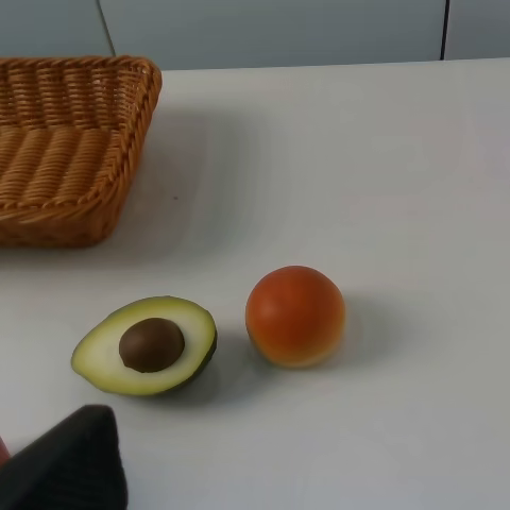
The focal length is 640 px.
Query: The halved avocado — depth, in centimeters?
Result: 39.2 cm
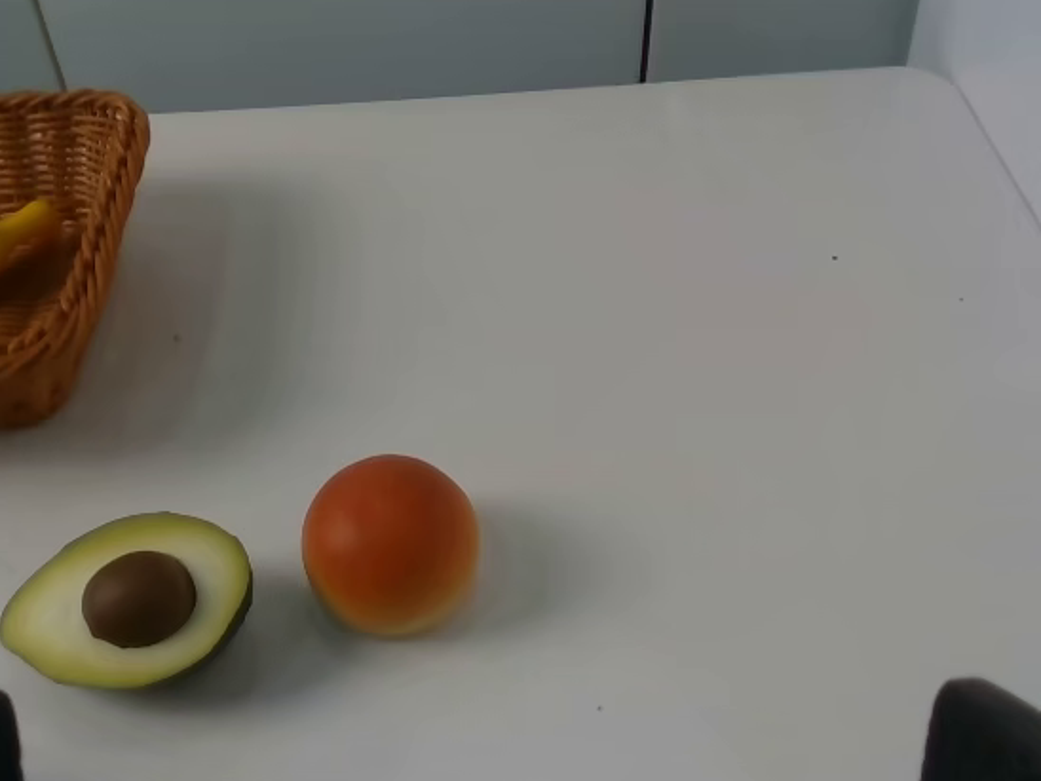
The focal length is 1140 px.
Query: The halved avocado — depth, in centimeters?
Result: 39.4 cm
